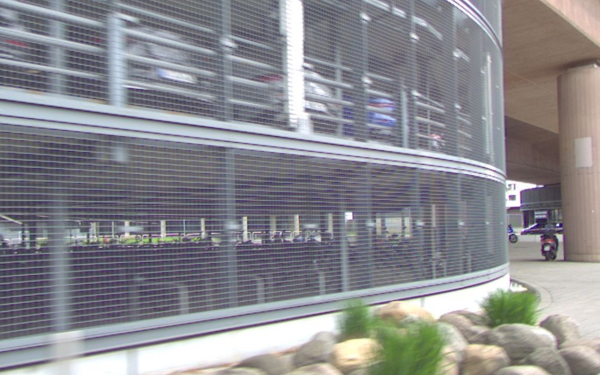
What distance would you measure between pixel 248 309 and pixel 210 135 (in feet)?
19.3

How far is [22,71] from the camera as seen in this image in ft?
16.4

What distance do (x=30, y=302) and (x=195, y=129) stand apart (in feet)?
21.8

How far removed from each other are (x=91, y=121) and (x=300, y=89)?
9.57 ft

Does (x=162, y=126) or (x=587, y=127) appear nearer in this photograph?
(x=162, y=126)

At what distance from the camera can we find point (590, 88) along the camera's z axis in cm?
2567

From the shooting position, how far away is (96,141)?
5.00 meters

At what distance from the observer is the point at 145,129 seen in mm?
5047

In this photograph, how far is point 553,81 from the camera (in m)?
30.0

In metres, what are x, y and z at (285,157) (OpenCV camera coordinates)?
(-0.18, -0.33, 6.95)

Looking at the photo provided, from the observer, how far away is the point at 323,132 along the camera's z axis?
7.55 metres

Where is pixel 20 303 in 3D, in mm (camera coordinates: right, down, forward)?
(-5732, 2312, 11275)

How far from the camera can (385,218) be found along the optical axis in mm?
8029

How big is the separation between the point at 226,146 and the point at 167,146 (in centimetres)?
62

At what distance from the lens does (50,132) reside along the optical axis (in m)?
4.59

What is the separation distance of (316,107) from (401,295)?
272 cm

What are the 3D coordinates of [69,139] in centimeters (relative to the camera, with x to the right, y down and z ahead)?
(-204, -42, 501)

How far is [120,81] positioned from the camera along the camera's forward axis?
509 cm

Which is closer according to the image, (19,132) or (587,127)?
(19,132)

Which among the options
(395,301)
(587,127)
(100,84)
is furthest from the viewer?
(587,127)

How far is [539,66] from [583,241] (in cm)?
713

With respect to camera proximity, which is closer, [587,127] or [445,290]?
[445,290]

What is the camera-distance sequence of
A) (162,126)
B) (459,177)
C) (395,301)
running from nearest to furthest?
(162,126), (395,301), (459,177)
